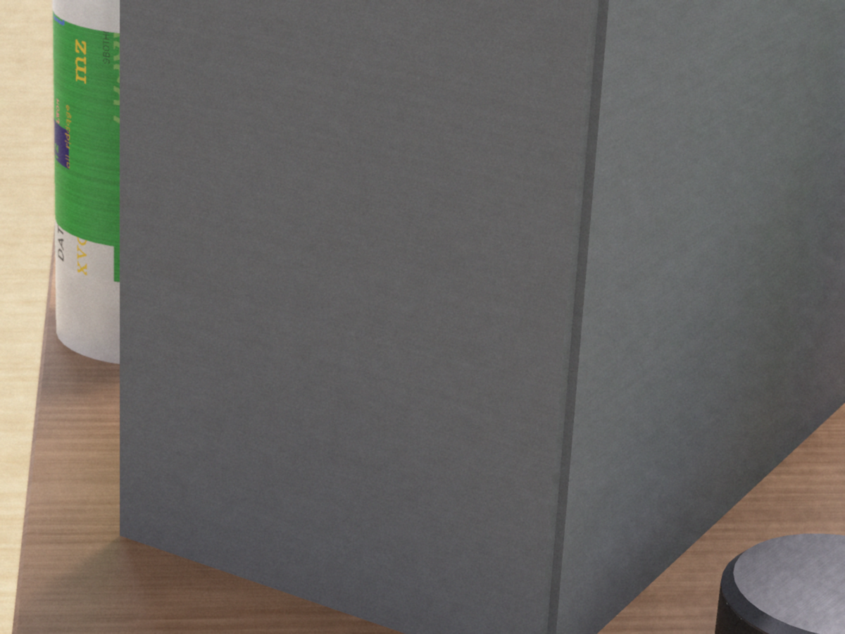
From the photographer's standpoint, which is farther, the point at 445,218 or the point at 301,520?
the point at 301,520

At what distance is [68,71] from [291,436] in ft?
0.840

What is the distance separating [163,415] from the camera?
0.834 meters

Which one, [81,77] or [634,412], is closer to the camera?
[634,412]

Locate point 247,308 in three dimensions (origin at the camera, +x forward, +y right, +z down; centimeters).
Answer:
(79.8, -6.3, -0.3)

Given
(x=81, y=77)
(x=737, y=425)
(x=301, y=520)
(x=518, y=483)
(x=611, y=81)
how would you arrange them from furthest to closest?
(x=81, y=77), (x=737, y=425), (x=301, y=520), (x=518, y=483), (x=611, y=81)

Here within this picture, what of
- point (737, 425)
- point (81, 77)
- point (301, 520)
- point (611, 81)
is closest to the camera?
point (611, 81)

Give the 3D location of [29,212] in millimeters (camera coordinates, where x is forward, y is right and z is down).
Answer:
(3680, -649, -173)

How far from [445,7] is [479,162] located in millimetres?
52

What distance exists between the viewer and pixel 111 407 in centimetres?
97.4

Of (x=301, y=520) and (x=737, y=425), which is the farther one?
(x=737, y=425)

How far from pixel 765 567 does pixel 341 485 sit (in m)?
0.154

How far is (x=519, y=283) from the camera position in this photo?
73.5cm

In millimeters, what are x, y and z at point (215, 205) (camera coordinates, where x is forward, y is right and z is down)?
(791, -73, -40)

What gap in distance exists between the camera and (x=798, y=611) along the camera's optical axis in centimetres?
76.3

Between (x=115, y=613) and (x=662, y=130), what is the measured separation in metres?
0.263

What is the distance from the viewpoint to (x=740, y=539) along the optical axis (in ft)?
2.911

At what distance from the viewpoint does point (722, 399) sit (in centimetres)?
87.2

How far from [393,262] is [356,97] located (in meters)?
0.058

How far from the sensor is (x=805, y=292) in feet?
3.055

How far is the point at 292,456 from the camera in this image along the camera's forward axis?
0.808m

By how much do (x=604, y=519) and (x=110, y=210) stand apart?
1.012ft

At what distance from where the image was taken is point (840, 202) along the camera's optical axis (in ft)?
3.098
